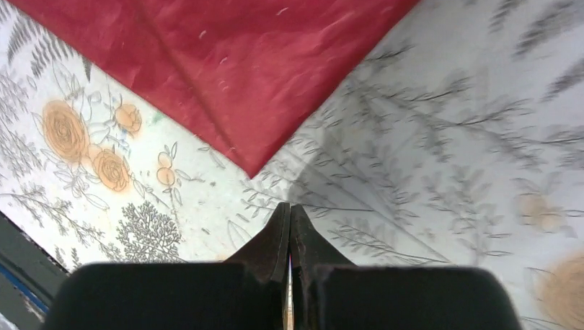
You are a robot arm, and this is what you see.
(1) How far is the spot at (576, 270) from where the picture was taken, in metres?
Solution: Roughly 0.12m from the viewpoint.
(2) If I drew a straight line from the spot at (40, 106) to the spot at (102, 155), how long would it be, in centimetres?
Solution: They're about 5cm apart.
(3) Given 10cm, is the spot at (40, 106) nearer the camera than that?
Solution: No
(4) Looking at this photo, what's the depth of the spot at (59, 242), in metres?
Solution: The depth is 0.24m.
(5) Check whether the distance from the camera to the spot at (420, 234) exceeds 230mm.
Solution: No
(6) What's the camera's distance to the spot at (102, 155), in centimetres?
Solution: I'd estimate 19cm.
